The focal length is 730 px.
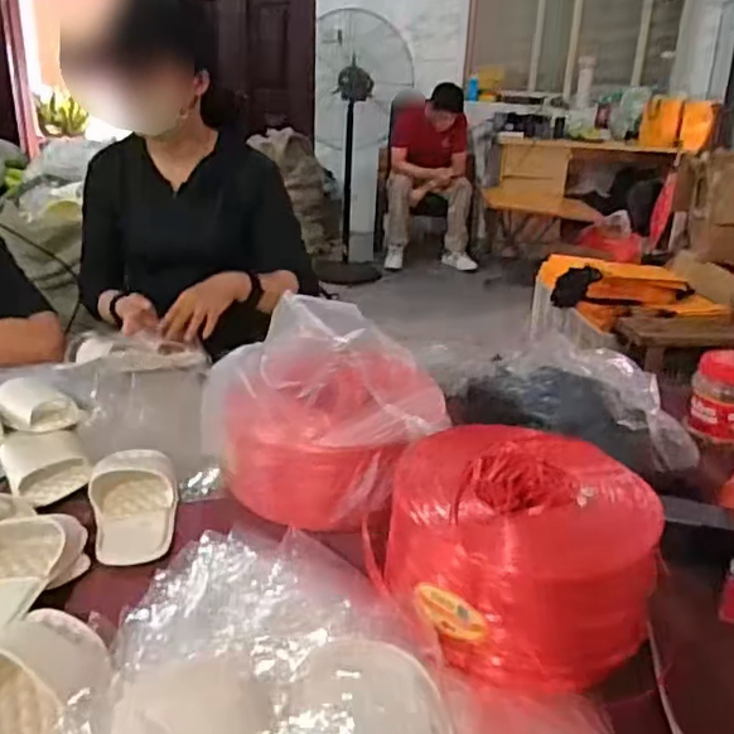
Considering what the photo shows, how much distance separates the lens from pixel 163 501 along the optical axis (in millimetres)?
931

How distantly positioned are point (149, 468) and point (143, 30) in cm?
81.2

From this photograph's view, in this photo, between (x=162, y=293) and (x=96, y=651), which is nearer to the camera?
(x=96, y=651)

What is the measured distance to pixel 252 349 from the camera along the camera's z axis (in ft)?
3.329

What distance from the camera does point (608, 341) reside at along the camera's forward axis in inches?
106.96

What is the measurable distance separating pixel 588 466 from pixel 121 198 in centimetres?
109.5

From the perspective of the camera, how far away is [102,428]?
3.549 feet

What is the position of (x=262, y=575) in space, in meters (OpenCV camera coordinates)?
(-0.097, 0.194, 0.680)

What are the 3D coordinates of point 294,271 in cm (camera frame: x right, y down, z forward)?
(-15.0, -19.7, 151.7)

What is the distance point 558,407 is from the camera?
1.008 meters

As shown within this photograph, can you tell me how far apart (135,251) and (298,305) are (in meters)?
0.635

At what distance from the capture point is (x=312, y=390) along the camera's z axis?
903mm

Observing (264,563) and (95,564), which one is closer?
(264,563)

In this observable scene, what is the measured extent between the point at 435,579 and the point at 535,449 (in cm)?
19.4

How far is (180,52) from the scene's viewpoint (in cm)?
136.5

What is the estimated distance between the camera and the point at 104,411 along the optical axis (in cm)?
112.4

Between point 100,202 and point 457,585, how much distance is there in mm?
1157

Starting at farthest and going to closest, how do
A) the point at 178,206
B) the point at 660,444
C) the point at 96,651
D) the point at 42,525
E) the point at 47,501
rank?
1. the point at 178,206
2. the point at 660,444
3. the point at 47,501
4. the point at 42,525
5. the point at 96,651

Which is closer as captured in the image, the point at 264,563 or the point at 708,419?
the point at 264,563

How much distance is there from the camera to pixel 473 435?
85.7 centimetres

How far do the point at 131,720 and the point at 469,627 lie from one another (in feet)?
0.933

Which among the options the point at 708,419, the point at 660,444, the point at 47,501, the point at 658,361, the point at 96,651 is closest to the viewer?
the point at 96,651

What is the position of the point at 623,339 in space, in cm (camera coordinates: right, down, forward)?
(90.9, -9.6, 259.3)
